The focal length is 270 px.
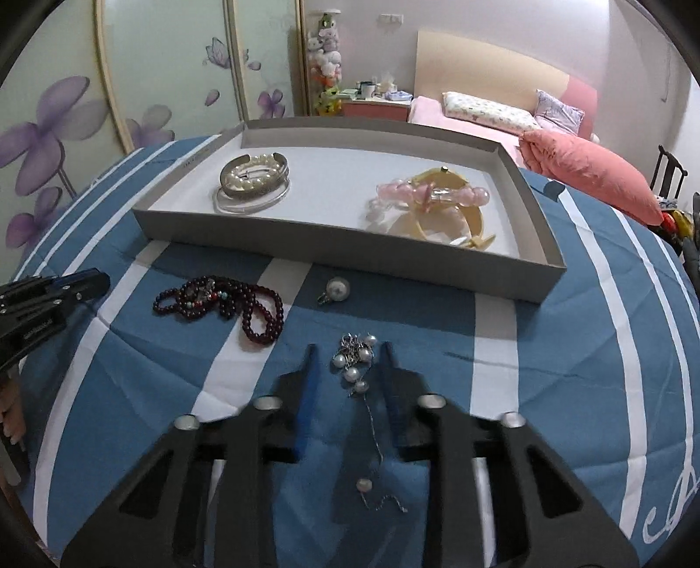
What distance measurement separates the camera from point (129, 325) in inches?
5.41

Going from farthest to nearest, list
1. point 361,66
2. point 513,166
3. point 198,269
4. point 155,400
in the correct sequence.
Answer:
point 361,66 > point 513,166 > point 198,269 > point 155,400

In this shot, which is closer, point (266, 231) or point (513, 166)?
point (266, 231)

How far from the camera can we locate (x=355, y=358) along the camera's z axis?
126 millimetres

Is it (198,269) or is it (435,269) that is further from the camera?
(198,269)

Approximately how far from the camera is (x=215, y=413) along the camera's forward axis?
0.353 ft

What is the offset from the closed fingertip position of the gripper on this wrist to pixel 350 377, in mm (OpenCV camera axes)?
(-1, 7, -10)

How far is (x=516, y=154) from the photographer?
40.31 inches

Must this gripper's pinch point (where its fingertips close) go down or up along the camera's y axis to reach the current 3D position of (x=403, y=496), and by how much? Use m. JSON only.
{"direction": "down", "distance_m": 0.052}

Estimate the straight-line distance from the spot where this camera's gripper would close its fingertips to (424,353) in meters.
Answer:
0.036

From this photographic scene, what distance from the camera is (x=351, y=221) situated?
7.67 inches

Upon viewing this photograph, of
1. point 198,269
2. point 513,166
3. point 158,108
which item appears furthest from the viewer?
point 158,108

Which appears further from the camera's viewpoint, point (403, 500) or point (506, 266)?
point (506, 266)

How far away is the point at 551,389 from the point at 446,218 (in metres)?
0.132

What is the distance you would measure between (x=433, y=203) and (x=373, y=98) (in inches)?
71.52

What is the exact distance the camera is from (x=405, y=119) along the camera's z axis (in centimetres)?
151.8

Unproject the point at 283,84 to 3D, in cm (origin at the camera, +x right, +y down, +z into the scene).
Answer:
(-46.4, -139.8, 146.9)

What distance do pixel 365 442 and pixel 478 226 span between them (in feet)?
0.464

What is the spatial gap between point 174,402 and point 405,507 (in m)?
0.121

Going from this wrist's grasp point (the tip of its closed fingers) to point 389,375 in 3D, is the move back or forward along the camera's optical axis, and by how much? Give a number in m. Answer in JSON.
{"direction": "back", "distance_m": 0.032}

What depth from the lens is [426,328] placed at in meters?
0.137

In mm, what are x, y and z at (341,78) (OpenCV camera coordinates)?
(-64, -1529, 1584)

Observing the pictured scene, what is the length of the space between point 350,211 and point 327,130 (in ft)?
0.492

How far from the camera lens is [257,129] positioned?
0.964 ft

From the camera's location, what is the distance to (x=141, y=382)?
11.4cm

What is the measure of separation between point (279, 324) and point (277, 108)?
189.9cm

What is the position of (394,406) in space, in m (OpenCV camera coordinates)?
(0.015, 0.040, 0.081)
